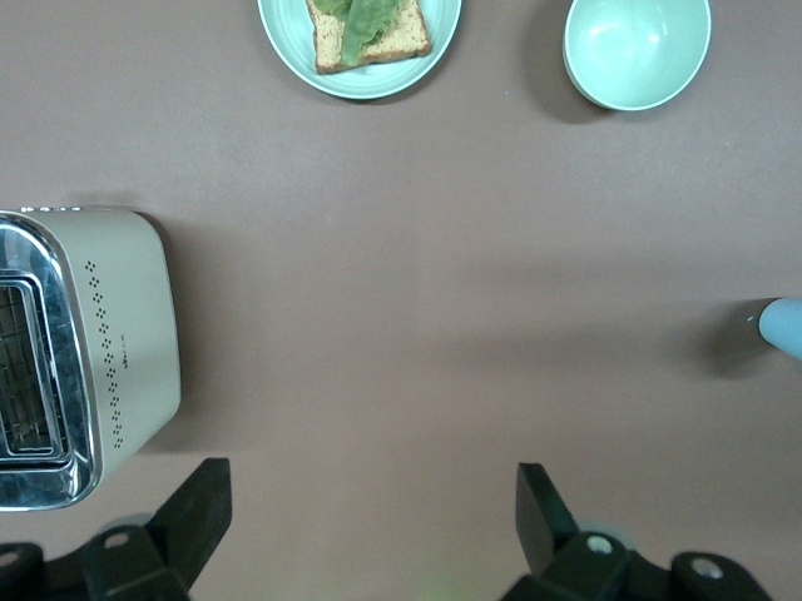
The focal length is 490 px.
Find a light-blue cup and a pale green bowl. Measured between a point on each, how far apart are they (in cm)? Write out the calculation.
Light-blue cup: pixel (781, 318), depth ≈ 52.1 cm
Pale green bowl: pixel (633, 53), depth ≈ 48.6 cm
Offset in the image plane ≈ 32.2 cm
Depth offset = 52.1 − 48.6 = 3.5 cm
Distance = √(offset in the image plane² + depth offset²) = √(32.2² + 3.5²) = 32.4 cm
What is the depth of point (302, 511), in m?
0.608
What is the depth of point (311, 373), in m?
0.570
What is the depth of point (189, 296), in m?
0.551
